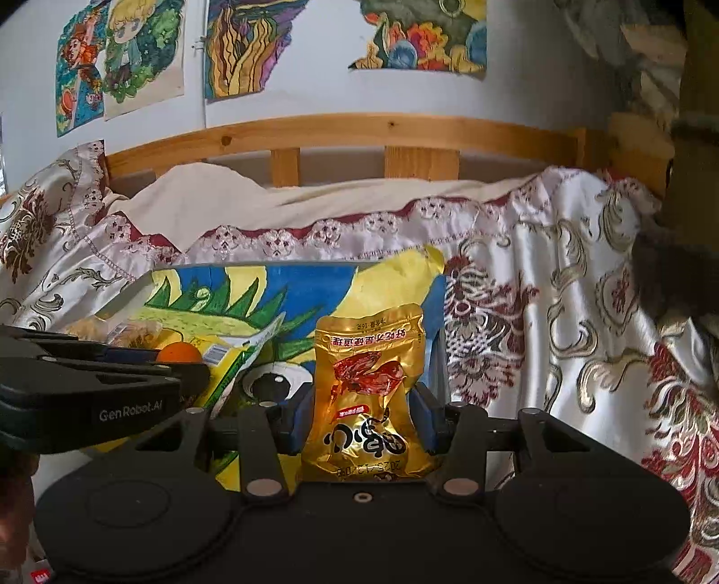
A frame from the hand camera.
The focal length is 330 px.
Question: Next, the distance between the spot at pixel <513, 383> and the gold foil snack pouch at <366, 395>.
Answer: 120 mm.

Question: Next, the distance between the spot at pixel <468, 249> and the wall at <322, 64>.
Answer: 431 mm.

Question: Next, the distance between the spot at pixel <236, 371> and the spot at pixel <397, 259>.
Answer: 180 mm.

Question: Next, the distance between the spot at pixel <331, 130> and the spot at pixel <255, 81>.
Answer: 203 mm.

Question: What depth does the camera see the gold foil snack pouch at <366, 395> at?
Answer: 137 mm.

